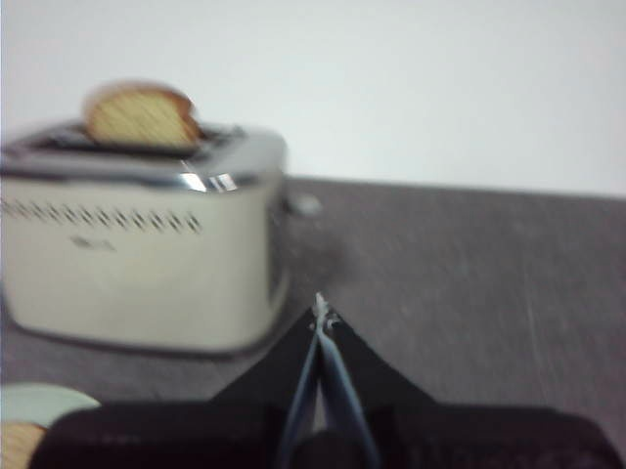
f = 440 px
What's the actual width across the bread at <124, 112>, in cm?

The bread at <124, 112>: about 5.2 cm.

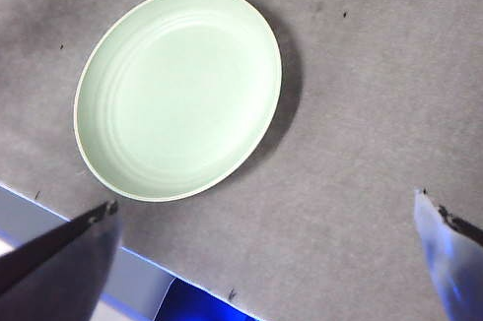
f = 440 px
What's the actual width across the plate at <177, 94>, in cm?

The plate at <177, 94>: about 19.4 cm.

